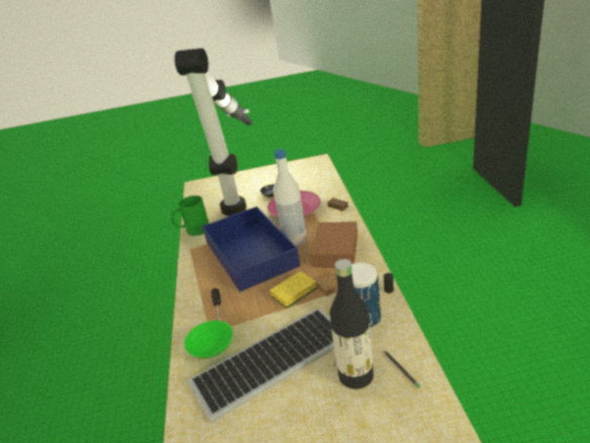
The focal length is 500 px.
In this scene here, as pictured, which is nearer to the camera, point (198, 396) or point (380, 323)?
point (198, 396)

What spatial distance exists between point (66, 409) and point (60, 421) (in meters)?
0.059

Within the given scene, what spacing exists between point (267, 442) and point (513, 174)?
2.256m

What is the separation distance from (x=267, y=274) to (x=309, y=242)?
202mm

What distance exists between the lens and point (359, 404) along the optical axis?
3.312 feet

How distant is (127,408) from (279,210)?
1.131 m

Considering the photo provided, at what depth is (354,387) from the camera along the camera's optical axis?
103.8 centimetres

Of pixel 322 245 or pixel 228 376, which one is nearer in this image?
pixel 228 376

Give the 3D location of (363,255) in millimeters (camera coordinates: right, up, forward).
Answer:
(197, -99, 1424)

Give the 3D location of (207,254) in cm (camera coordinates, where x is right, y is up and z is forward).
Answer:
(-27.1, -10.4, 154.2)

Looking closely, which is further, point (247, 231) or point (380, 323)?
point (247, 231)

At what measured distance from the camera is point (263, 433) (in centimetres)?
98.4

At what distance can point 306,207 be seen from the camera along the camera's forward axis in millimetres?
1689

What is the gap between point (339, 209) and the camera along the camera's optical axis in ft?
5.416

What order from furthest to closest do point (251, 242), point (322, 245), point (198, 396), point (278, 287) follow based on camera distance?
point (251, 242), point (322, 245), point (278, 287), point (198, 396)

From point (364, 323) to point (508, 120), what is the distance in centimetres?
211.1

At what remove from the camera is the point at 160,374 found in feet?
6.936

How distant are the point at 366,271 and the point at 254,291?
0.361 metres

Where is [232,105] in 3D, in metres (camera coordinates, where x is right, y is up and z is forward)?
(-0.226, 0.417, 1.792)

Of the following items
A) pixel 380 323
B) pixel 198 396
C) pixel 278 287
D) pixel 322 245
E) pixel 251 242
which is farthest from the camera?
pixel 251 242

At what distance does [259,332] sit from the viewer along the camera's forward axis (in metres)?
1.224

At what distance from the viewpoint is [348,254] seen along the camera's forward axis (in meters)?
1.364

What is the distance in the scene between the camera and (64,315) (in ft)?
8.354
